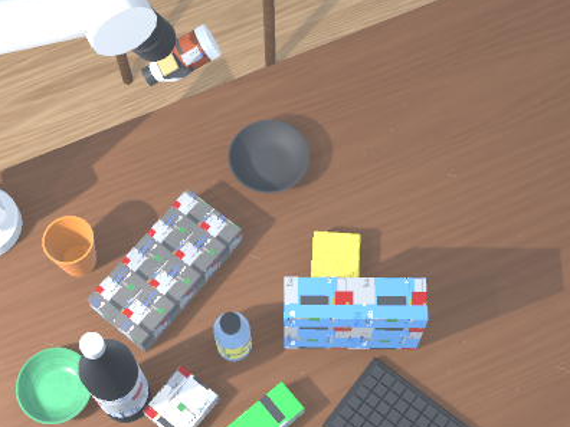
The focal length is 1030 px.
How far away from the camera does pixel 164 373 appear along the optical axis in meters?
1.555

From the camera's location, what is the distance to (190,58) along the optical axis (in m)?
1.490

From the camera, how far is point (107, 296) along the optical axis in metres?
1.548

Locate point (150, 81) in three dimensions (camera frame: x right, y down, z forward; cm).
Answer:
(-20.0, -19.7, 151.3)

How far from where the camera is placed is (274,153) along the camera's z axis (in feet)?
5.548

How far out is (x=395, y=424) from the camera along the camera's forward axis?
151.1 cm

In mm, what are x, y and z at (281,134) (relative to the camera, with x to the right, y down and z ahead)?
(-6, -131, 1691)

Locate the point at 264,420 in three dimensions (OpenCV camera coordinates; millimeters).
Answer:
(-30, 299, 1492)

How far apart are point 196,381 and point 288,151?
1.355 ft

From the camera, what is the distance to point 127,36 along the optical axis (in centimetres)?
125.0

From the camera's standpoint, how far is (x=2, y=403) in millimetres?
1537

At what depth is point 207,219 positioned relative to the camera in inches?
62.84

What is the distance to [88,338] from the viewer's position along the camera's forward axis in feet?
4.150

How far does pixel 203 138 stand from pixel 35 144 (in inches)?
41.46

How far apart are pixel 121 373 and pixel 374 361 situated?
0.403 m

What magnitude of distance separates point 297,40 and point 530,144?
3.806ft
